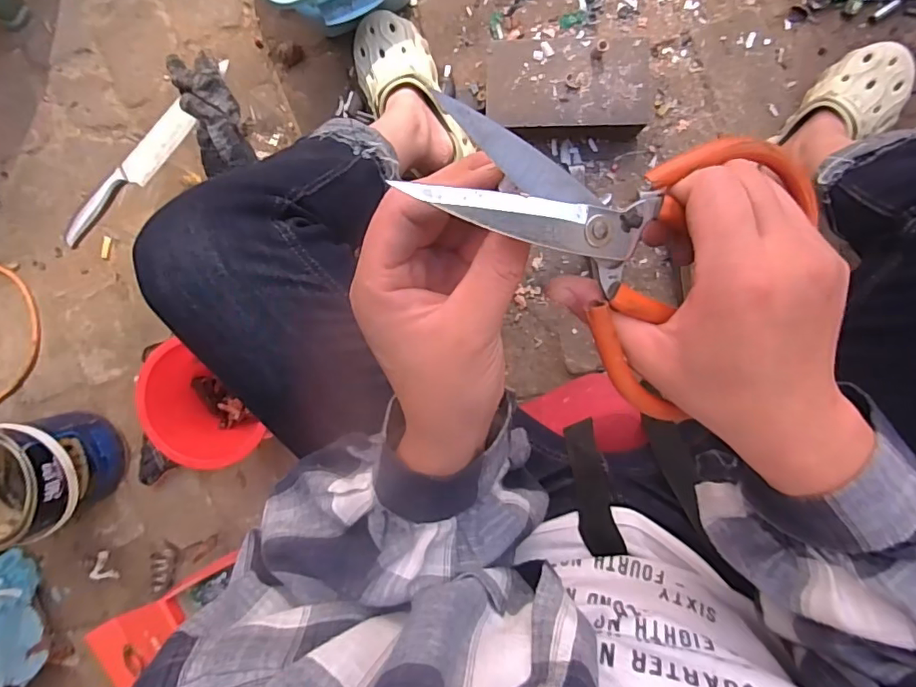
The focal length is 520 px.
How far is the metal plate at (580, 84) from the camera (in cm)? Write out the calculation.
Endpoints: (486, 84), (652, 84)
Real span ≈ 23.5 cm
Apparent span = 652 - 486 = 166 px
Distance = focal length * real span / apparent span = 520 * 23.5 / 166 = 73.6 cm
